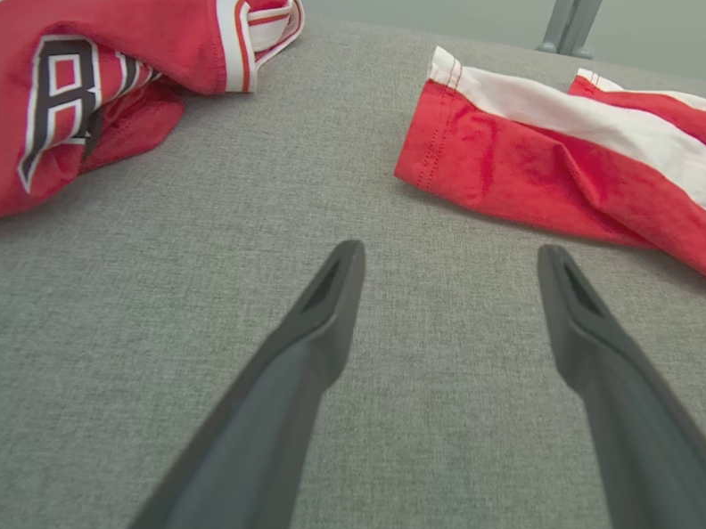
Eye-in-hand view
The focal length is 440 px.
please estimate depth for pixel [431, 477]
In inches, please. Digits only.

5.9

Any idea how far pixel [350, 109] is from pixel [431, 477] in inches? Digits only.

8.1

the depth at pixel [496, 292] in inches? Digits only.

7.3

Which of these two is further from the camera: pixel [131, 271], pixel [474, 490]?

pixel [131, 271]

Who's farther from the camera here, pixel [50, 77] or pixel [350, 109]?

pixel [350, 109]

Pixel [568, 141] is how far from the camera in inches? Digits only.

7.8

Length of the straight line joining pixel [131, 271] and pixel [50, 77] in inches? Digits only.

3.3

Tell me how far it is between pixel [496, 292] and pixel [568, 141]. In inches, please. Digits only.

3.4

